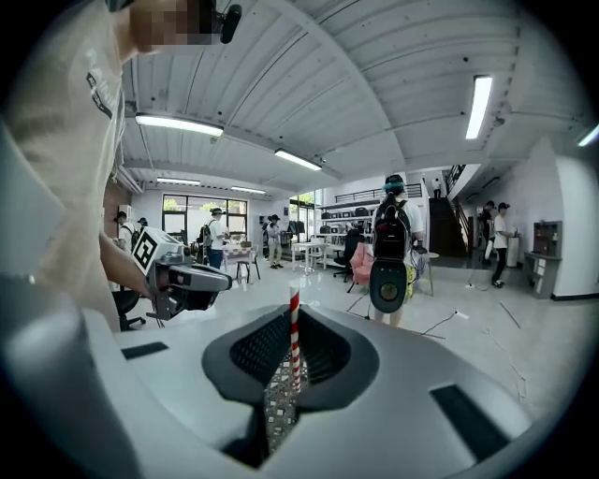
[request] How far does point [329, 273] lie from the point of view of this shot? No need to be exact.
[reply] The camera is 3.5 m from point [329, 273].
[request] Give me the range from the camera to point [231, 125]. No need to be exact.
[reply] About 1.9 m from the camera.
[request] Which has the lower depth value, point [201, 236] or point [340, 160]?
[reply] It's point [201, 236].
